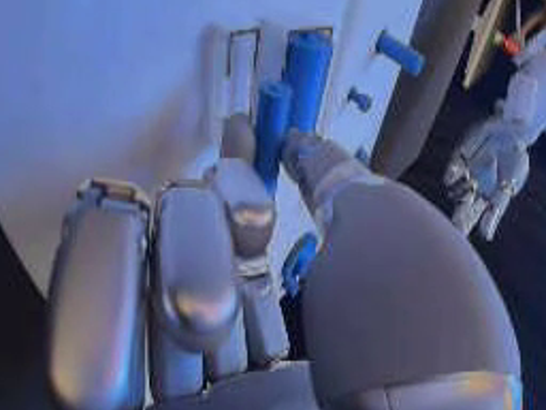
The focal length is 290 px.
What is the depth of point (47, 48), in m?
0.075
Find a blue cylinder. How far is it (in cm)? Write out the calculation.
Pixel: (308, 60)
Edges: (283, 76), (325, 84)
Size in the image = √((325 - 283)² + (84 - 76)²) = 43 px
True size ≈ 2.4 cm
Depth = focal length × true size / size in the image = 290 × 2.4 / 43 = 16.2 cm
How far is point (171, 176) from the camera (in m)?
0.150
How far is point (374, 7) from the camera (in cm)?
22.2
